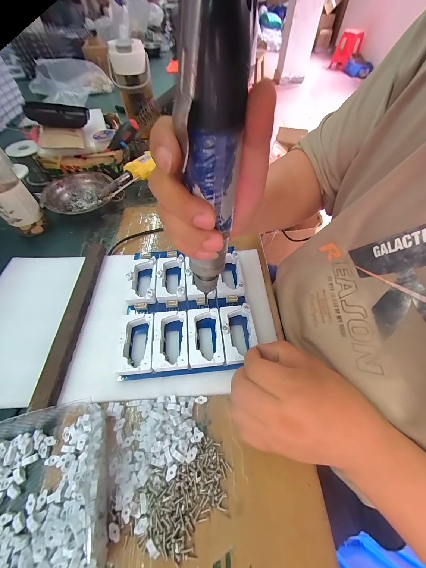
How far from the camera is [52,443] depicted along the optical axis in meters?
0.215

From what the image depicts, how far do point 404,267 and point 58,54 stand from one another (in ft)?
4.729

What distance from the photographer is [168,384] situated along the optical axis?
9.50 inches

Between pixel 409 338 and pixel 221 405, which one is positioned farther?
pixel 221 405

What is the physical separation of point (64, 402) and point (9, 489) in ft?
0.241

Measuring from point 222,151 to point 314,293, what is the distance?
0.211m

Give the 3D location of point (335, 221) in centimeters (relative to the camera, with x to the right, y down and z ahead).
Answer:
(13.6, -7.0, 23.8)

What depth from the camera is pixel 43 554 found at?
0.164 meters

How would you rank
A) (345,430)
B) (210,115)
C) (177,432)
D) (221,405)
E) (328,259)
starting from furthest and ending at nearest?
(328,259)
(221,405)
(177,432)
(345,430)
(210,115)

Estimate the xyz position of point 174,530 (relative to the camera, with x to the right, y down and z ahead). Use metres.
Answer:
(-0.033, 0.210, 0.182)

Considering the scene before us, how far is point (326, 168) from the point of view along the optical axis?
281 millimetres

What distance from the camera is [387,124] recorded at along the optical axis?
20.0 cm

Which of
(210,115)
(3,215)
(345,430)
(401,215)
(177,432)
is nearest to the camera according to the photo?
(210,115)

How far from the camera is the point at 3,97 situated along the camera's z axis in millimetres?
627

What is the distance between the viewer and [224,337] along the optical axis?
0.833 feet

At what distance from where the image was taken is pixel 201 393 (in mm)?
240

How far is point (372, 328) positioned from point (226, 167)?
207 mm

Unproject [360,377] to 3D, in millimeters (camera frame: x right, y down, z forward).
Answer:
(143, 90, 207)

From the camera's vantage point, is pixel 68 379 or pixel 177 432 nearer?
pixel 177 432

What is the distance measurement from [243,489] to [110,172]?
547 millimetres

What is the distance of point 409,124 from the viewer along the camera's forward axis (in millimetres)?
180

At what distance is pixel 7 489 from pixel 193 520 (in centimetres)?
17.1

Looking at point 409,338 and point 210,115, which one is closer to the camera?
point 210,115
